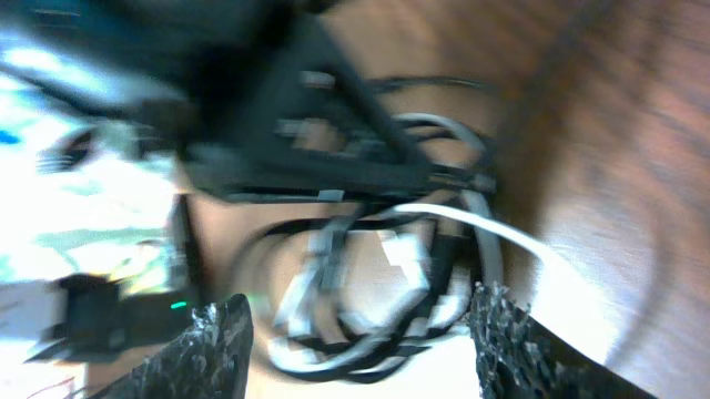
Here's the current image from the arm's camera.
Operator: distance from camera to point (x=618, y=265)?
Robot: It's about 143 mm away.
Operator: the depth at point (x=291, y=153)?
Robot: Around 112 mm.
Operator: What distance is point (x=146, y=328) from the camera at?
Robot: Its depth is about 395 mm.
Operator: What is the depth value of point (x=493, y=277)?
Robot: Approximately 179 mm.
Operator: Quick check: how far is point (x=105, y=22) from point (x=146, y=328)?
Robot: My estimate is 385 mm.
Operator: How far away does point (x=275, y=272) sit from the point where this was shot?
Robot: Close to 359 mm.
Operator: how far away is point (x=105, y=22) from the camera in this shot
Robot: Looks like 102 mm.
